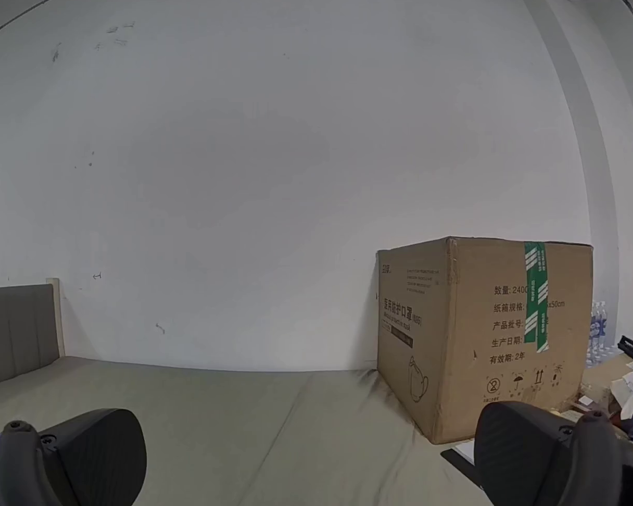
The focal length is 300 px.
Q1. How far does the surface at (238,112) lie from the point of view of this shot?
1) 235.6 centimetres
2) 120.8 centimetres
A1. 2

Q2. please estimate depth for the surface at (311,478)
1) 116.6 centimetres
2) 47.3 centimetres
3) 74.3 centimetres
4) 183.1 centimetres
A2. 2

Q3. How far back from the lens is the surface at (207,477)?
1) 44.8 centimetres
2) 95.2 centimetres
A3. 1

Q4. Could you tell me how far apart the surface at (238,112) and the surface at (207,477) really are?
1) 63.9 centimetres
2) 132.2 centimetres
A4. 2

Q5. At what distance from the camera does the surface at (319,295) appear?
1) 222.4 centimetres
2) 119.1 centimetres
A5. 2

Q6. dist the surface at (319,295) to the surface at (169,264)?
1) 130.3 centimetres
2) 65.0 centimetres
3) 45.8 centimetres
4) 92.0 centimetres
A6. 2

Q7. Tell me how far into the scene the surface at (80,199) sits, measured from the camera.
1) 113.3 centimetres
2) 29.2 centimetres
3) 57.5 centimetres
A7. 1

